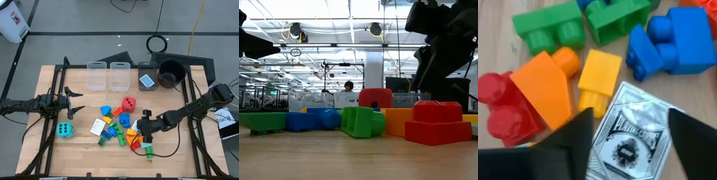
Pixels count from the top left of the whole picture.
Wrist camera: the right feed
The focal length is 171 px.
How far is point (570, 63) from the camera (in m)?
0.156
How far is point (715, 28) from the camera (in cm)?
18.7
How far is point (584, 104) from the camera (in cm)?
14.2
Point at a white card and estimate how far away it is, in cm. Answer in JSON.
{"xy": [629, 135], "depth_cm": 14.3}
